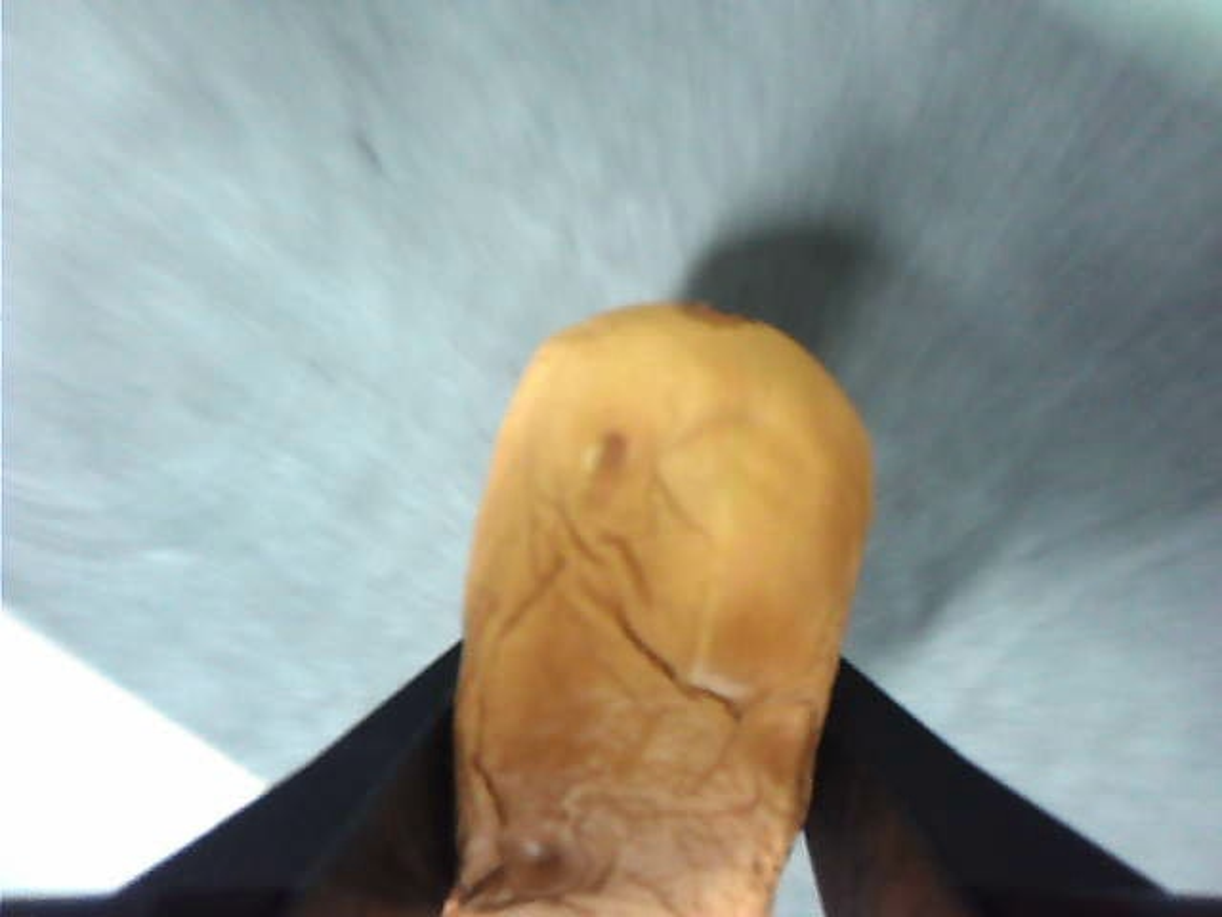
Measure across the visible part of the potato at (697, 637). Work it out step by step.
True span ~ 4.3 cm
Opposite edges: (466, 589), (836, 666)
Span in pixels = sqrt((836 - 466)**2 + (666 - 589)**2) = 378 px
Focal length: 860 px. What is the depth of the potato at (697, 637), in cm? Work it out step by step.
Distance from the camera = focal length * true span / span in pixels = 860 * 4.3 / 378 = 9.8 cm
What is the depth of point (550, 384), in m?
0.096
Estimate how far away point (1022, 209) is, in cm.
13.0
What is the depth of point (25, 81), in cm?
16.7
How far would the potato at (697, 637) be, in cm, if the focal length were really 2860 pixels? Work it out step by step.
Distance from the camera = focal length * true span / span in pixels = 2860 * 4.3 / 378 = 32.5 cm
